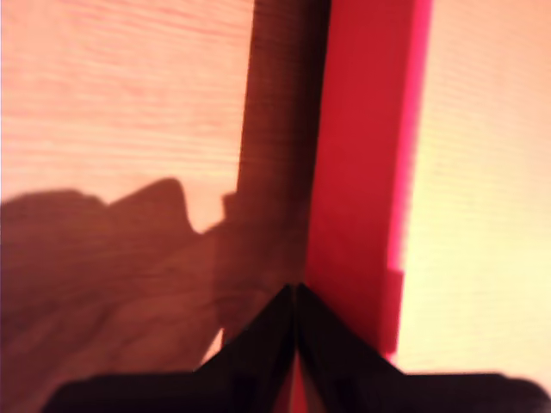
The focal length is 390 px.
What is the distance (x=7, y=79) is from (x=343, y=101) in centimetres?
8.5

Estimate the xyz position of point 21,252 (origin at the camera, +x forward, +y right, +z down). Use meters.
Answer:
(0.095, -0.064, 0.009)

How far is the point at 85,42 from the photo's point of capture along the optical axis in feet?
0.335

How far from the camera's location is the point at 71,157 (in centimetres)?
10.2

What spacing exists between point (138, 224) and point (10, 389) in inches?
2.02

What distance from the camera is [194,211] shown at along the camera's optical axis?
131 millimetres

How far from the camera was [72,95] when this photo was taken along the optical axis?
0.101 metres

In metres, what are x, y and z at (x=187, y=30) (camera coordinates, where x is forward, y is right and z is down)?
(0.125, -0.031, -0.059)

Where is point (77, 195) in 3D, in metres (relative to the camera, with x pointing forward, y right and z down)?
(0.104, -0.055, -0.005)

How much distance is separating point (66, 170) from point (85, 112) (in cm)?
1.6

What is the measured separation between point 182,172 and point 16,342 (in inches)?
2.52

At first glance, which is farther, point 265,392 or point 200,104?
point 200,104

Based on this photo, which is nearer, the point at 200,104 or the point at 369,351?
the point at 369,351

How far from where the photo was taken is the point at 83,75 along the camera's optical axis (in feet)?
0.336

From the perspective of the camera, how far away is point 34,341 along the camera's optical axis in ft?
0.324

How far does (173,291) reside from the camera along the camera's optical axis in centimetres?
12.6

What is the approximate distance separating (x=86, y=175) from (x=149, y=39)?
0.045 meters

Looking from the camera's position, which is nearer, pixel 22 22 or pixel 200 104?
pixel 22 22

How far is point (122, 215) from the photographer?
114 millimetres

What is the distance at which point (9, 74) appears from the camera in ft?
0.296

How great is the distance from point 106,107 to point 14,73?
0.073 feet
